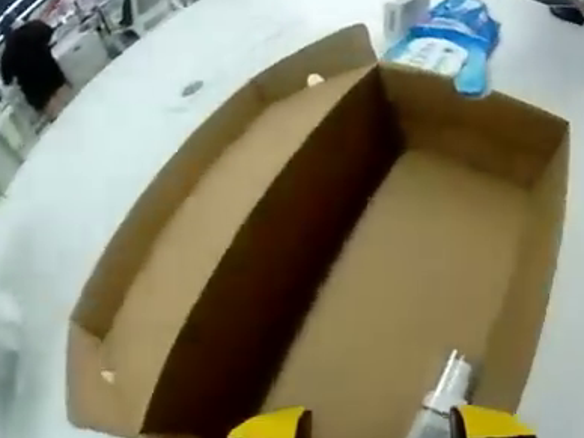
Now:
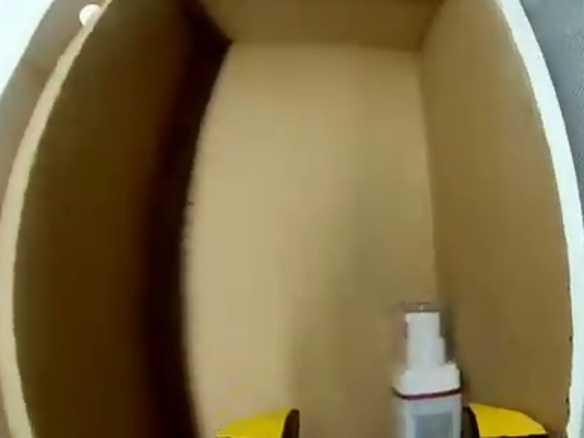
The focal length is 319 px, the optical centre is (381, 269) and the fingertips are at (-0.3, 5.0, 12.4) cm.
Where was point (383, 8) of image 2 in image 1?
[509, 152]
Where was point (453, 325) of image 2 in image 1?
[479, 376]
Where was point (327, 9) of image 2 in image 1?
[473, 144]
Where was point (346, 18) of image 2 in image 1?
[484, 153]
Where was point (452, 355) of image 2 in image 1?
[469, 395]
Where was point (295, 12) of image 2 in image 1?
[452, 139]
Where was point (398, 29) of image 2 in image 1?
[517, 170]
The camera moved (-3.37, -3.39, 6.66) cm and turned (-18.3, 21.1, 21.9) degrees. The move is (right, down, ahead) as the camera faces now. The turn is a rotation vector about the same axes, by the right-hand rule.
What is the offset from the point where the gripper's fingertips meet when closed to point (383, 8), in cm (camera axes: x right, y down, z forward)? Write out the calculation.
Same point in image 1: (509, 152)
Lens distortion: too large to triangulate
Estimated depth: about 13.8 cm
Right of the camera: about 0.1 cm
Down from the camera: about -15.1 cm
From the fingertips = (right, down, depth) - fingertips = (0.1, -15.1, 13.8) - (-0.3, 5.0, 12.4) = (0.4, -20.1, 1.4) cm
Would the fingertips close on that exact spot? no
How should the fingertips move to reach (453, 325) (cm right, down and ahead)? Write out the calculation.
Same point in image 1: (479, 376)
Lens distortion: too large to triangulate
Estimated depth: about 14.1 cm
Right of the camera: about 3.3 cm
Down from the camera: about 2.6 cm
From the fingertips = (right, down, depth) - fingertips = (3.3, 2.6, 14.1) - (-0.3, 5.0, 12.4) = (3.6, -2.4, 1.7) cm
Would the fingertips close on that exact spot? no
